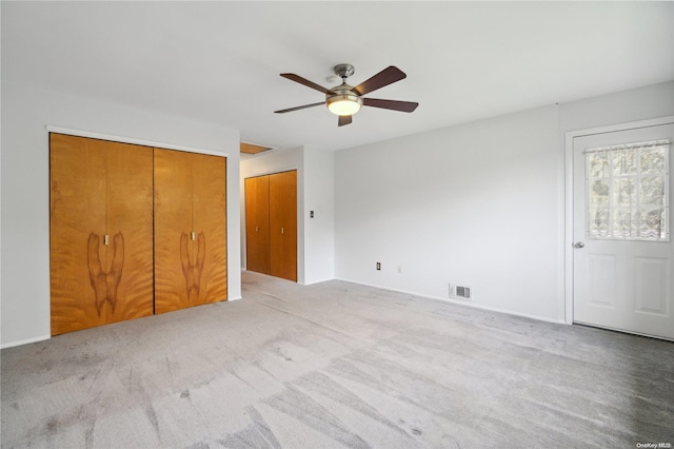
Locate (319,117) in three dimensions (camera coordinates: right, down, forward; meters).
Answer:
(-0.22, -1.33, 3.91)

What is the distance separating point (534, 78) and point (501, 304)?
8.44ft

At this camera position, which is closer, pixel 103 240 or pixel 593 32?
pixel 593 32

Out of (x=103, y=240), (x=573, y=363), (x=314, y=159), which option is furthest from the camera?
(x=314, y=159)

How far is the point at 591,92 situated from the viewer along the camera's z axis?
10.4 ft

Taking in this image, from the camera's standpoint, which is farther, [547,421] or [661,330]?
[661,330]

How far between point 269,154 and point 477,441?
562cm

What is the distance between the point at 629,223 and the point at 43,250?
19.2ft

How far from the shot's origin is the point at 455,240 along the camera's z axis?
4348 mm

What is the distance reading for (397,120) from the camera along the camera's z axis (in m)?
4.08

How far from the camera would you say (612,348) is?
286 cm

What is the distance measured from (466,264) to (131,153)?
173 inches

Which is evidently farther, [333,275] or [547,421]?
[333,275]

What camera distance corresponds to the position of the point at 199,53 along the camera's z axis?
7.89ft

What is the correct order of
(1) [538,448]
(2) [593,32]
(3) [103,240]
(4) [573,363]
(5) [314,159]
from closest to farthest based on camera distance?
1. (1) [538,448]
2. (2) [593,32]
3. (4) [573,363]
4. (3) [103,240]
5. (5) [314,159]

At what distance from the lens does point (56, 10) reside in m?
1.90

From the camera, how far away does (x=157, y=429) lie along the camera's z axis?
5.94ft

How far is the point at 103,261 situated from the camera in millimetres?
3482

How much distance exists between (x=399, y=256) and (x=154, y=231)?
3447 millimetres

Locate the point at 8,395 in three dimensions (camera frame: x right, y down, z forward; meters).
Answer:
(-2.24, 1.17, 2.15)

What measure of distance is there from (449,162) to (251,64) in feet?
9.58

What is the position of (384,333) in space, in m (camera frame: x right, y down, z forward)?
(0.49, 1.12, 3.24)

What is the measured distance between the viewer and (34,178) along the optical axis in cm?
307
